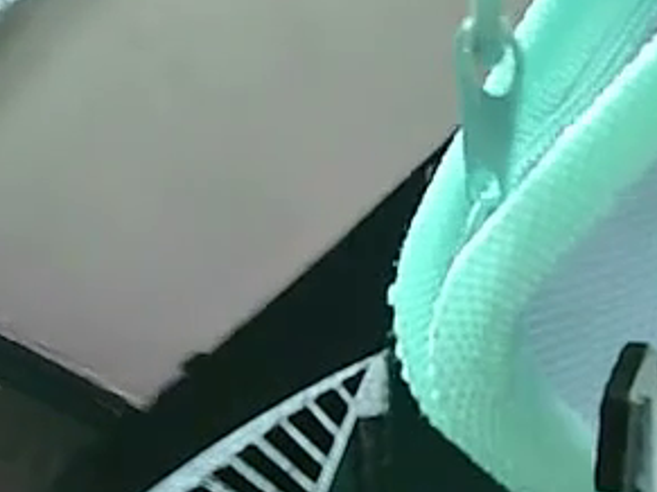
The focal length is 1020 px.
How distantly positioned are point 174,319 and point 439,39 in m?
0.30

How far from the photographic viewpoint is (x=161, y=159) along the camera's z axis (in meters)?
0.72

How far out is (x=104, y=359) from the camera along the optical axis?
828 millimetres

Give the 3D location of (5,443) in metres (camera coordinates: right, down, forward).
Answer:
(-0.224, 0.139, 0.765)

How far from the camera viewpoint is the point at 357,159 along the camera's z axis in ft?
2.34

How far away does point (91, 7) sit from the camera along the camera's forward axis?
649mm

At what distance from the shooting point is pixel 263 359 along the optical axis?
0.72 m

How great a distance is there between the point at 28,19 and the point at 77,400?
304 mm

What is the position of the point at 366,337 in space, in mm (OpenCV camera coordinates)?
(23, 55, 622)

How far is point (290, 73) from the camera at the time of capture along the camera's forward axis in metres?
0.67

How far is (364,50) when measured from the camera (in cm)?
66.3

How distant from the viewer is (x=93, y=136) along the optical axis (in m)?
0.71

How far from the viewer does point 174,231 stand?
29.64 inches

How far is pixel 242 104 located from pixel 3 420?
28.9 centimetres

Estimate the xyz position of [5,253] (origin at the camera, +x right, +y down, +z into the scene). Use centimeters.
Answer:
(-22.5, 0.5, 76.7)

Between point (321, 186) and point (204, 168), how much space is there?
0.264ft
